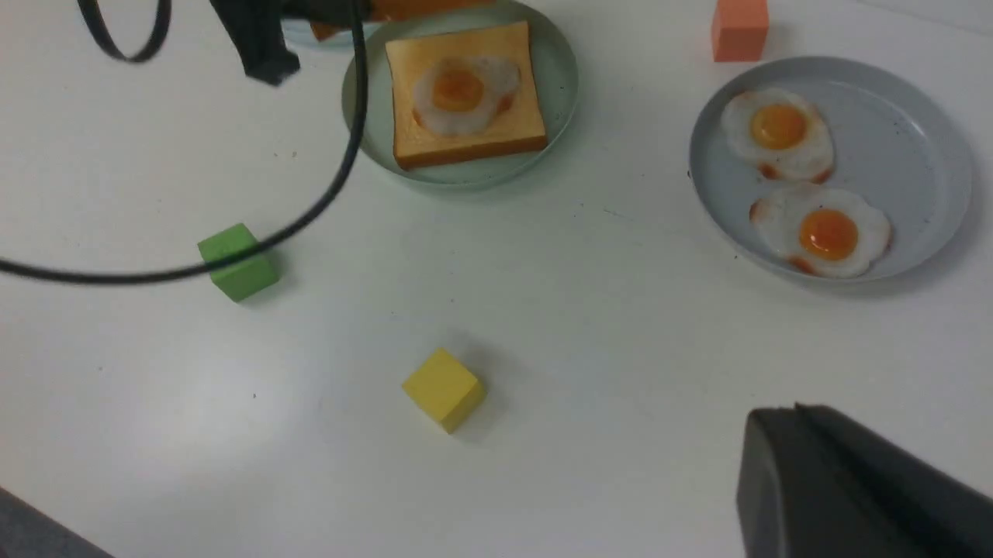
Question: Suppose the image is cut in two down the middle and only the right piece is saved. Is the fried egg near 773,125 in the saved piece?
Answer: Yes

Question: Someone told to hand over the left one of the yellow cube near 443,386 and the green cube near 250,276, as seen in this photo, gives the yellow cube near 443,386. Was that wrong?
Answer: Yes

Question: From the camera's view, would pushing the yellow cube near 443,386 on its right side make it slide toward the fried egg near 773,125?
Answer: No

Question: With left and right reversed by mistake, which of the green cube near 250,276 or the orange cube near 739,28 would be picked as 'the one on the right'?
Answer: The green cube

